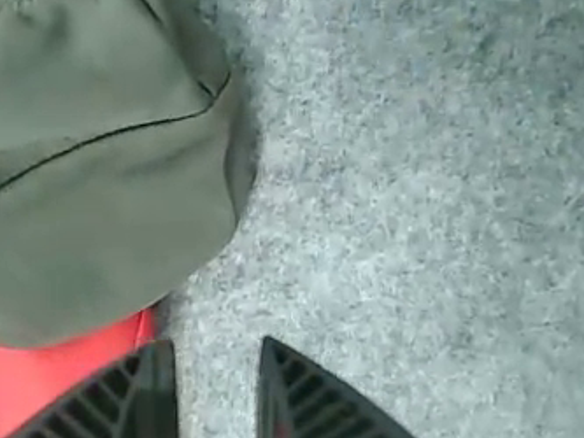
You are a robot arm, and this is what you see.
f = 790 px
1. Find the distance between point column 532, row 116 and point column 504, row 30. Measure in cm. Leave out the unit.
2.5
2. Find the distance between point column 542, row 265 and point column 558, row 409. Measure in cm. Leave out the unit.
4.5
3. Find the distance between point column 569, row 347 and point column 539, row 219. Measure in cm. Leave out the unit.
4.0
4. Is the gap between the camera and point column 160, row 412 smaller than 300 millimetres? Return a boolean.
true
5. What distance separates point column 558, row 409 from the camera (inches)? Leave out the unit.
9.7
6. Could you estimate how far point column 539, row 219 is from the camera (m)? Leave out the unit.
0.237
